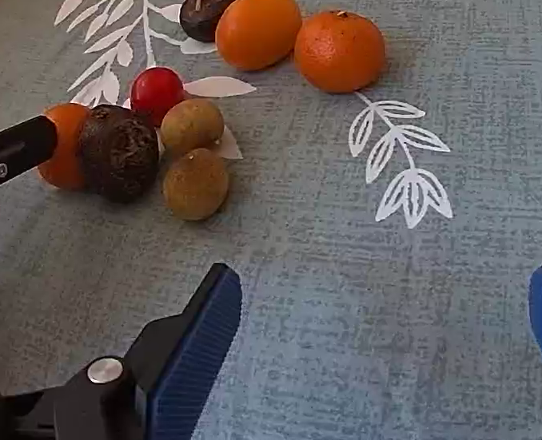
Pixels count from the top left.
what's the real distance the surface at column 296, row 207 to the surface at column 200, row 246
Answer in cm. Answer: 4.0
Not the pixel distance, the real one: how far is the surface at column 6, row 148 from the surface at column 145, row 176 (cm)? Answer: 6.0
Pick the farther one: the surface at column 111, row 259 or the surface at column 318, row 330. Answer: surface at column 111, row 259
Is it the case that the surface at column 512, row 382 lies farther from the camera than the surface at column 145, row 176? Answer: nope
